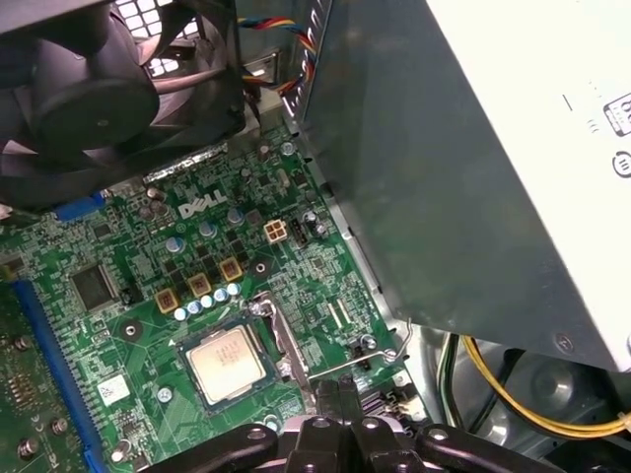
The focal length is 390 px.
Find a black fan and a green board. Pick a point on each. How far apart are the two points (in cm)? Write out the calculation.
Black fan: pixel (89, 123), depth ≈ 11.9 cm
Green board: pixel (312, 278), depth ≈ 22.1 cm
Offset in the image plane ≈ 8.8 cm
Depth offset = 22.1 - 11.9 = 10.2 cm
Straight-line distance = √(offset in the image plane² + depth offset²) = √(8.8² + 10.2²) = 13.5 cm
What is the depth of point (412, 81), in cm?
11.0
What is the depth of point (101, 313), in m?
0.20
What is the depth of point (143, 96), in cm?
11.9
